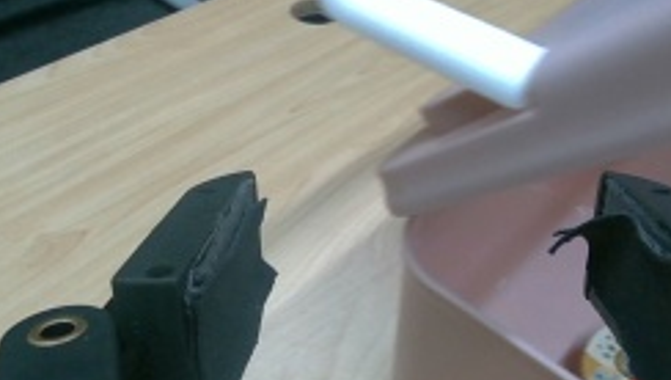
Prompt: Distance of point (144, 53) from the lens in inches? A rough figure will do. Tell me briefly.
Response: Point (144, 53) sits about 20 inches away.

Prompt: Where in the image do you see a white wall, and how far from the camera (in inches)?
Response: I don't see a white wall.

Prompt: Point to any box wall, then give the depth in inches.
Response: (515, 378), 8 inches

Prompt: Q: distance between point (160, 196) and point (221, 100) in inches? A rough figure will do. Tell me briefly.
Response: Just about 4 inches.

